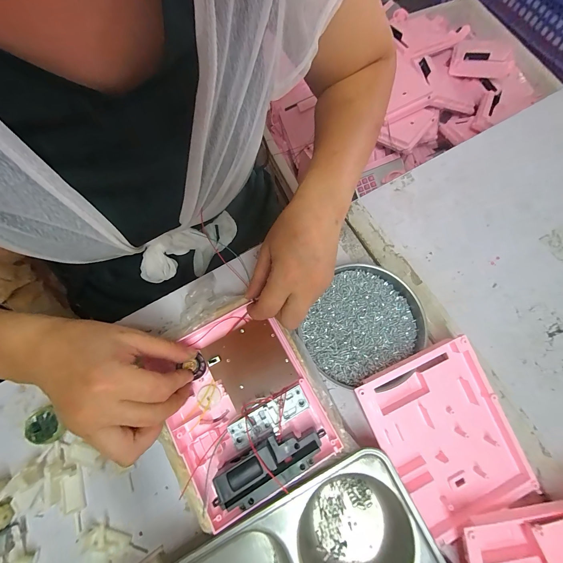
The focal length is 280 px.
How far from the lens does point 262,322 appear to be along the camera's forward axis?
0.940 ft

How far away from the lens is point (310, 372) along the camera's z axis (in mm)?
272

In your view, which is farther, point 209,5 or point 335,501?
point 335,501

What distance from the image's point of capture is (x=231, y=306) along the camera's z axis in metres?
0.29

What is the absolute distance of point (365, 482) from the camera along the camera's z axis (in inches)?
10.70

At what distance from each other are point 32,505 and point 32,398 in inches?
3.93

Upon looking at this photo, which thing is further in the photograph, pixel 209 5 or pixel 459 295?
pixel 459 295

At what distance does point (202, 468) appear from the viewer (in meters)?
0.25

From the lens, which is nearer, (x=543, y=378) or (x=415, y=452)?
(x=415, y=452)

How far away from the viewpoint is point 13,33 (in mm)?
137

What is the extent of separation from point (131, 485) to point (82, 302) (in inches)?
9.63

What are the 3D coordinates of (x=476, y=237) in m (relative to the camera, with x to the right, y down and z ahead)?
(0.250, -0.057, 0.353)

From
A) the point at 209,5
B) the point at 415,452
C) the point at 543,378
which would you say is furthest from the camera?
the point at 543,378

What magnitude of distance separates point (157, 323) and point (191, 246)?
0.10 meters

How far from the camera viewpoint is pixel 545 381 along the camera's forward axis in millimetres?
299

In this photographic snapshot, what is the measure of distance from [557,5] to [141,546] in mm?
1774

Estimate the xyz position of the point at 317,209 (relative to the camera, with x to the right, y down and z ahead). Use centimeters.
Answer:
(3.3, -6.6, 25.2)

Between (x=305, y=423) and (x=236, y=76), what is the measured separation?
30.6 cm

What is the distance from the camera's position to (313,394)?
10.52 inches

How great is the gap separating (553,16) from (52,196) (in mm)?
1627

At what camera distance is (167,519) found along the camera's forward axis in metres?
0.27

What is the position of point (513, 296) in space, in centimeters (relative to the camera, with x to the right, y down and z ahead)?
(27.6, 1.7, 32.7)

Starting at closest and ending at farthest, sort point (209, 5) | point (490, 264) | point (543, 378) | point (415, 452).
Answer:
point (209, 5) < point (415, 452) < point (543, 378) < point (490, 264)
